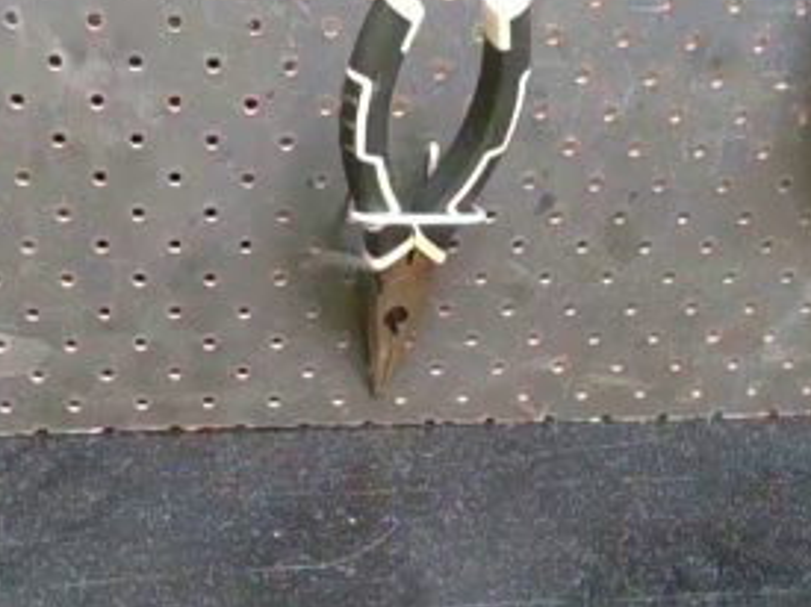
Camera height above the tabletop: 230 millimetres.
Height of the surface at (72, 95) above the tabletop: 130 millimetres.
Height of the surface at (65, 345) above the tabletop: 36 millimetres.
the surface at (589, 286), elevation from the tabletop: 60 millimetres.
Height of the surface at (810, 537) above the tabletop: 0 millimetres.
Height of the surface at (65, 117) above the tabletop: 123 millimetres.
